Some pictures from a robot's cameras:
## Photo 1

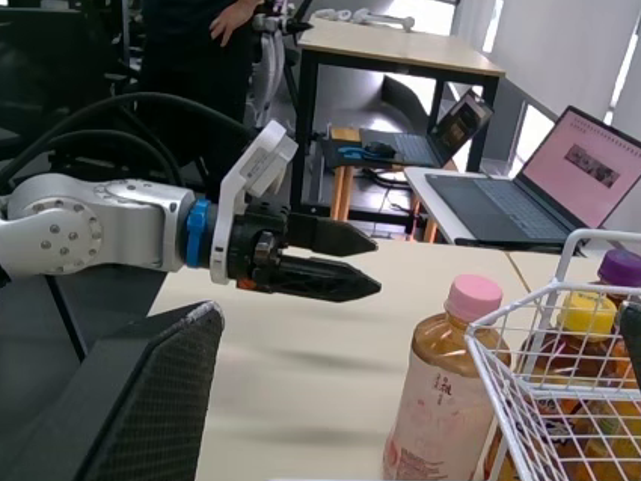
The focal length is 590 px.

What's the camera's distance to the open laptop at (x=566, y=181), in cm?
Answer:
120.1
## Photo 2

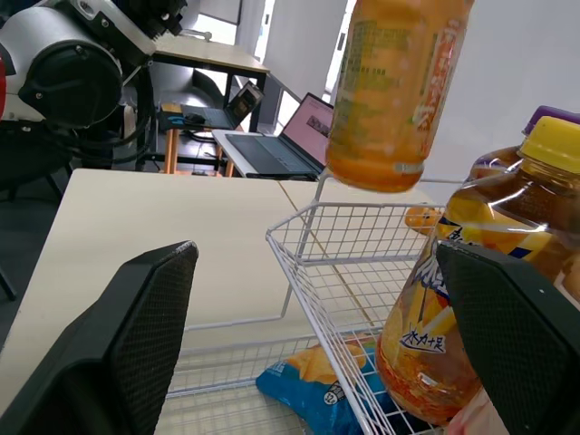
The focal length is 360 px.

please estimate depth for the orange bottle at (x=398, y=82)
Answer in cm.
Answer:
15.4
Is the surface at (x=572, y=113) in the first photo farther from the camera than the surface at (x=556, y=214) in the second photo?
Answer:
Yes
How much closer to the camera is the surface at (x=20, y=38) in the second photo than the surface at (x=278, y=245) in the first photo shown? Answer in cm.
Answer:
16.9
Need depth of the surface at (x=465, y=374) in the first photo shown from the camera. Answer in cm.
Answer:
32.3
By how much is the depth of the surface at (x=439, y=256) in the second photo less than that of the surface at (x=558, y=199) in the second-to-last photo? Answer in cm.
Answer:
109.1
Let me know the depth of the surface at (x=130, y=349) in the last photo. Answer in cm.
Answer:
6.2
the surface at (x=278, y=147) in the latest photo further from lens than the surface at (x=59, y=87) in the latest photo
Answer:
Yes
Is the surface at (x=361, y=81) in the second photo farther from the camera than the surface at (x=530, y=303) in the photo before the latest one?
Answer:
No
